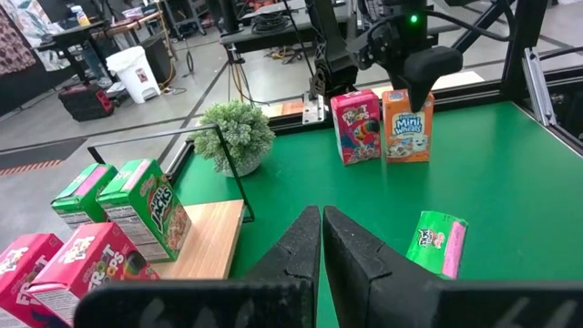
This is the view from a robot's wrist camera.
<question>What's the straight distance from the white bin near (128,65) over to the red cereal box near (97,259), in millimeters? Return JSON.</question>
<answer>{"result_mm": 3758}</answer>
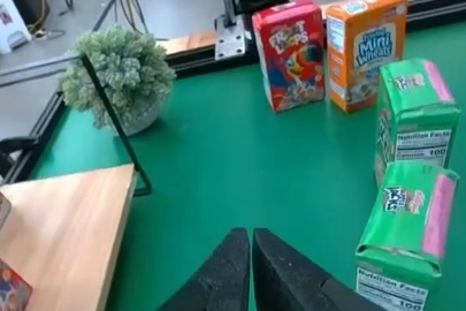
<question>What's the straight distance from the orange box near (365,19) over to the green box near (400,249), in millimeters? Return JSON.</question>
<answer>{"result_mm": 291}</answer>
